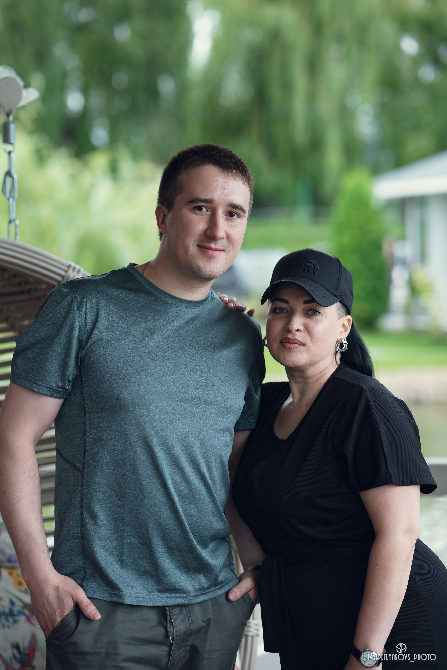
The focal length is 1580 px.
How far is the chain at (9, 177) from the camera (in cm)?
320.0
